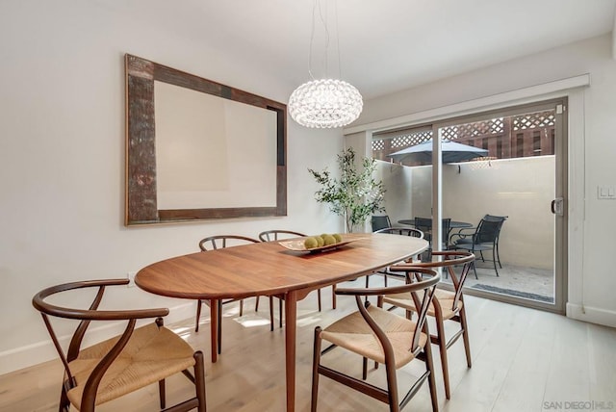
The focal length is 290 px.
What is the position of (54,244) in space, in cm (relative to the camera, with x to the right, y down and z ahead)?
(-173, 26, 195)

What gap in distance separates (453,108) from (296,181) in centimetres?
199

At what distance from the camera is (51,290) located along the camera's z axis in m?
1.14

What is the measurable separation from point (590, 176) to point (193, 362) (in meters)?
3.34

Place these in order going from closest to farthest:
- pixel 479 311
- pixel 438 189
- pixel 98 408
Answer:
pixel 98 408 → pixel 479 311 → pixel 438 189

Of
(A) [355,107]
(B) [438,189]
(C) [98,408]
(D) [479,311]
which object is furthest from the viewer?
(B) [438,189]

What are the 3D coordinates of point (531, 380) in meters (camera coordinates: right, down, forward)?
(1.32, 1.03, 1.69)

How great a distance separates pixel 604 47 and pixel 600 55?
6 centimetres

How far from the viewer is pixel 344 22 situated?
2.35 metres

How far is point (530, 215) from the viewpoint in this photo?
2941 millimetres

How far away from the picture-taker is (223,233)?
2906 mm

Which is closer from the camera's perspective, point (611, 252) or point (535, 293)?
point (611, 252)

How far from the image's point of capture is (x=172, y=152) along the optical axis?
2480 millimetres

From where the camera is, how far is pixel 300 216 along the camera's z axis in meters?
3.70

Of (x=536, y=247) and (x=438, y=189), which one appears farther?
(x=438, y=189)

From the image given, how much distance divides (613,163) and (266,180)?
3149 millimetres

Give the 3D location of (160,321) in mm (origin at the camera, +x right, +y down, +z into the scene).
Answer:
(-703, 547, 1364)

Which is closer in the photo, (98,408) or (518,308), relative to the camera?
(98,408)

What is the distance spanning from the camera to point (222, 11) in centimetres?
222

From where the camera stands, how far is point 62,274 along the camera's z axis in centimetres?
199

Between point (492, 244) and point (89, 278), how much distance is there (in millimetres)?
3818

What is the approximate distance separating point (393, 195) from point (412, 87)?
1439mm

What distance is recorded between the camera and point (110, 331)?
2.21m
